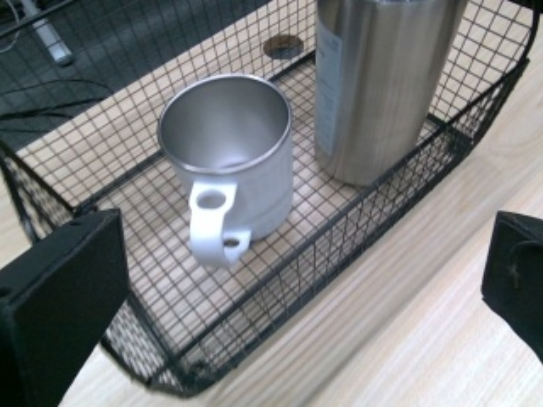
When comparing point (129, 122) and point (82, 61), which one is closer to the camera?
point (129, 122)

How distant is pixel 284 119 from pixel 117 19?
5.606ft

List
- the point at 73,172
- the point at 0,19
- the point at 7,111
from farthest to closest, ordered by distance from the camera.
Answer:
the point at 0,19
the point at 7,111
the point at 73,172

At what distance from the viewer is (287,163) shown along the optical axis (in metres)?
0.24

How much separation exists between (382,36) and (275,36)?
286 millimetres

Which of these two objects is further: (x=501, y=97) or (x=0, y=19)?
(x=0, y=19)

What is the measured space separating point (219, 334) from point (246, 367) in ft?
0.10

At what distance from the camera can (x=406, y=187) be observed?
12.66 inches

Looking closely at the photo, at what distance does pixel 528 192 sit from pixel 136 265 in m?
0.34

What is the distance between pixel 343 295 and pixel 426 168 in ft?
0.46

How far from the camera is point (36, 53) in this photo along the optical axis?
1.50 meters

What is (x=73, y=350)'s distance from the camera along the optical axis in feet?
0.22

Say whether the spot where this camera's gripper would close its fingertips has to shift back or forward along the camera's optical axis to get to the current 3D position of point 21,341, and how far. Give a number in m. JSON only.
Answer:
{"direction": "back", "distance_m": 0.058}

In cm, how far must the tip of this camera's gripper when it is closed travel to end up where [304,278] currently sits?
18.1

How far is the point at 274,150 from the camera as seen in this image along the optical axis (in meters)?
0.21

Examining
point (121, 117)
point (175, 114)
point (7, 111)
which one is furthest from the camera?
point (7, 111)

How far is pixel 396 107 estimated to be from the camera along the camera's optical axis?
0.24m

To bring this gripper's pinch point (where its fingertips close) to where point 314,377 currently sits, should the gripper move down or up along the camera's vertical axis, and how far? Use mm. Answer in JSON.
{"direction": "down", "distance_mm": 113}

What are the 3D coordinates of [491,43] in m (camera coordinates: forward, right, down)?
(0.419, 0.252, -0.184)

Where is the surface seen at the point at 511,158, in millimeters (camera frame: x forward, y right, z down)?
(335, 220, -41)

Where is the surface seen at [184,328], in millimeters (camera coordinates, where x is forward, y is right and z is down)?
(277, -66, 94)

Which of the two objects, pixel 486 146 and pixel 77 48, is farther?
pixel 77 48

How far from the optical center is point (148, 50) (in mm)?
1464

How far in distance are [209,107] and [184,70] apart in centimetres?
19.3

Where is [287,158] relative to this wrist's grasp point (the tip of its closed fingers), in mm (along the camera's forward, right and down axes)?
(125, 1, -37)

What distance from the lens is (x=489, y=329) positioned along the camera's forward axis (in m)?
0.26

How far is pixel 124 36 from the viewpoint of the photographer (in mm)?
1536
